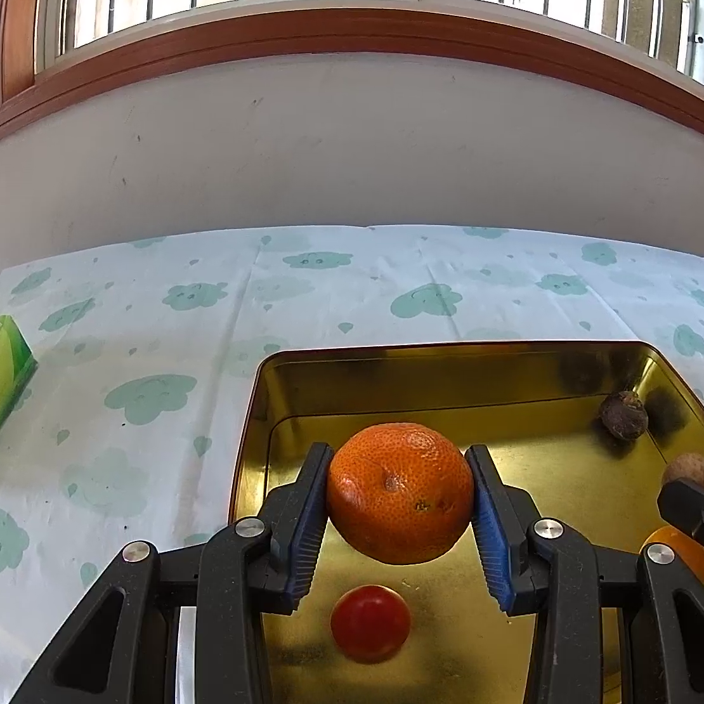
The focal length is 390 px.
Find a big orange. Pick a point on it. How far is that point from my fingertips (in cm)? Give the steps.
Where the fingertips would meet: pixel (397, 454), depth ≈ 13.1 cm
Big orange: pixel (397, 491), depth ≈ 9.3 cm
Ahead = object depth - fingertip depth = 9.3 - 13.1 = -3.8 cm
Right of the fingertips ≈ 0.0 cm
Down from the fingertips ≈ 0.0 cm
Distance = sqrt(ahead^2 + right^2 + down^2) = sqrt((-3.8)^2 + 0.0^2 + 0.0^2) = 3.8 cm
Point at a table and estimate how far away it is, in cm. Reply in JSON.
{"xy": [332, 279], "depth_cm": 34.7}
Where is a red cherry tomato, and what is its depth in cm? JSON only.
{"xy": [371, 621], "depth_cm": 11.3}
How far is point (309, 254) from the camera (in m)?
0.384
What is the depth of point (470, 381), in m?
0.217
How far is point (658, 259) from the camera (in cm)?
47.5
